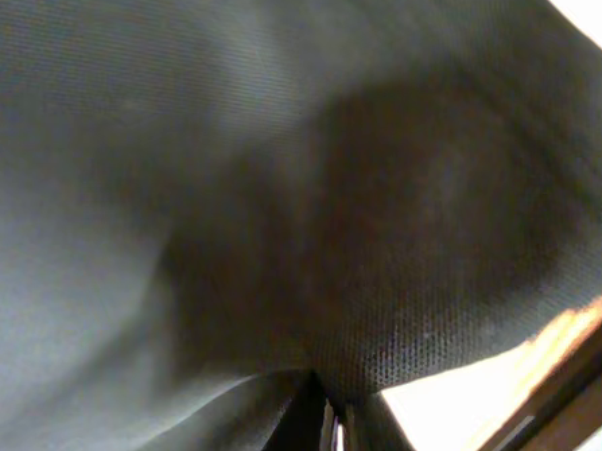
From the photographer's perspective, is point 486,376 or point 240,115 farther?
point 486,376

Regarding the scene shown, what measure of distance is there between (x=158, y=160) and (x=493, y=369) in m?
0.12

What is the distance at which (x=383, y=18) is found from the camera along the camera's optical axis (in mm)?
86

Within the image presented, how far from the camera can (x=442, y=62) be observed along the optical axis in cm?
8.9

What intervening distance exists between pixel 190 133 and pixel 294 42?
29 millimetres

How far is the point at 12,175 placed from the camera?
9.5 centimetres

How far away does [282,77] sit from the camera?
9.1 centimetres

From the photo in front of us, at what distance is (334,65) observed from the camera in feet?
0.30

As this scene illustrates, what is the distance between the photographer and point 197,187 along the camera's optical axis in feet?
0.33

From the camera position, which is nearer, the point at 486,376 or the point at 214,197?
the point at 214,197

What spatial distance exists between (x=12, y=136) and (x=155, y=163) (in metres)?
0.03

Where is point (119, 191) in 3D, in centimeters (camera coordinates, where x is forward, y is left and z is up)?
(10.0, 4.0, 0.7)

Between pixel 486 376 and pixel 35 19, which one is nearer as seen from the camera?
pixel 35 19

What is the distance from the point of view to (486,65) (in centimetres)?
8.9

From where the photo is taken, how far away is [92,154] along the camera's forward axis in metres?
0.10

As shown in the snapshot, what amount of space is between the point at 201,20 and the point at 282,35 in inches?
0.61

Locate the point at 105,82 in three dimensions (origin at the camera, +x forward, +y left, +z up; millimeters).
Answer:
(89, 38, 28)

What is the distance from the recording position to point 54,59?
86 millimetres

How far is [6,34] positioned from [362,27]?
0.215 ft

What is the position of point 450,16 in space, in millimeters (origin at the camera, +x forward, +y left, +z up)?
(86, -30, 42)
